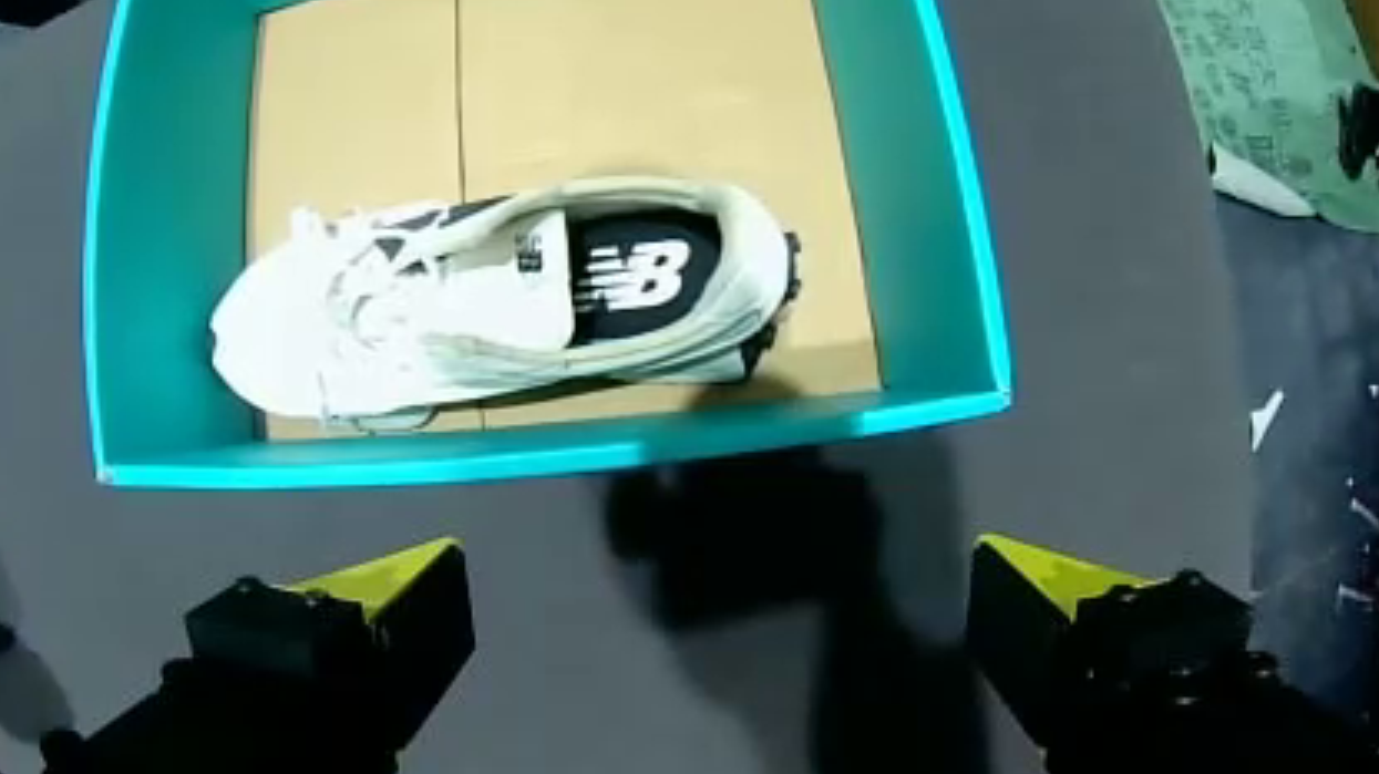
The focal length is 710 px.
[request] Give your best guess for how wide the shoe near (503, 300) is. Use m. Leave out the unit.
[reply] 0.08
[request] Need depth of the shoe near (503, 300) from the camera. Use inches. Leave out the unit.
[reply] 11
